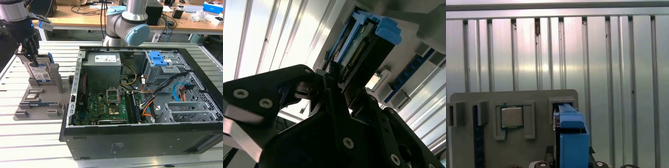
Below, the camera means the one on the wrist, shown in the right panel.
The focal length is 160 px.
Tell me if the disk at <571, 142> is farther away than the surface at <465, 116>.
no
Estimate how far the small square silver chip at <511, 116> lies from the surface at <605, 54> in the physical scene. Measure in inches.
7.3 inches
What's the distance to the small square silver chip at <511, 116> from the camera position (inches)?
10.0 inches
